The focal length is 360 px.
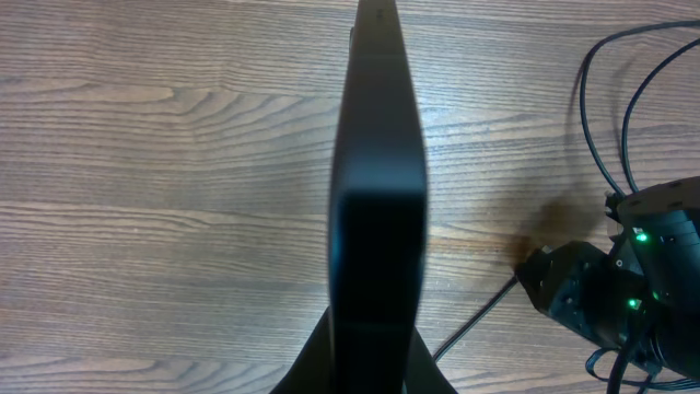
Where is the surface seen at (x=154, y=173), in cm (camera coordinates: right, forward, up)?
(-20.0, 36.0, 2.5)

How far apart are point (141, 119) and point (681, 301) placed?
0.448 metres

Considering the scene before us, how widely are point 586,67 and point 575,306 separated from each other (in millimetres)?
251

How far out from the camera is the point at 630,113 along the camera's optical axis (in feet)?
1.178

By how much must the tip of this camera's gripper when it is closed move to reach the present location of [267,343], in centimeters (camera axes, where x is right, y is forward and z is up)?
(-8.9, 28.4, -12.2)

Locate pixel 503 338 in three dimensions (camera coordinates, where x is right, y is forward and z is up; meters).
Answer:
(0.168, 0.390, -0.155)

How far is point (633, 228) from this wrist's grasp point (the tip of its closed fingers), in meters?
0.195

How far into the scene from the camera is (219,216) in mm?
366

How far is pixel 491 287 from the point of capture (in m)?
0.385

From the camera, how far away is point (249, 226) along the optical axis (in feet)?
1.208

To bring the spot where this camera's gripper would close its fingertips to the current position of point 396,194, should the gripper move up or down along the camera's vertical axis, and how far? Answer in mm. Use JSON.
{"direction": "up", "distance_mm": 34}

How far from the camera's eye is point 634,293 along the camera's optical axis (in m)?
0.244

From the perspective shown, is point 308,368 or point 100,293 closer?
point 308,368

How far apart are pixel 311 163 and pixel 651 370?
0.319 meters

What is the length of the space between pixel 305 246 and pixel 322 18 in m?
0.234

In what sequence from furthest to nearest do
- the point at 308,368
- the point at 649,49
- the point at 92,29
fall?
the point at 649,49
the point at 92,29
the point at 308,368

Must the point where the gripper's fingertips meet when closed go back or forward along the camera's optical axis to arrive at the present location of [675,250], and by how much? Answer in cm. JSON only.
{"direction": "forward", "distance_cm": 9.1}

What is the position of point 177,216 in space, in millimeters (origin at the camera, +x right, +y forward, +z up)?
(-178, 364, -19)

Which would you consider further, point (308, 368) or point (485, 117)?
point (485, 117)

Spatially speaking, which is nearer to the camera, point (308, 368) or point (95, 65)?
point (308, 368)

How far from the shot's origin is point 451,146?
0.371 metres

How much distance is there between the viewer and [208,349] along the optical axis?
37.7 cm

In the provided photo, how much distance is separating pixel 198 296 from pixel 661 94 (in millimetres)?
537

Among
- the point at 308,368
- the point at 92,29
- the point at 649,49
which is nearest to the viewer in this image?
the point at 308,368

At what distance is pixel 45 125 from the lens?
352 millimetres

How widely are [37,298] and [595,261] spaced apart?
0.529 metres

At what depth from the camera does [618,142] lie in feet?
1.243
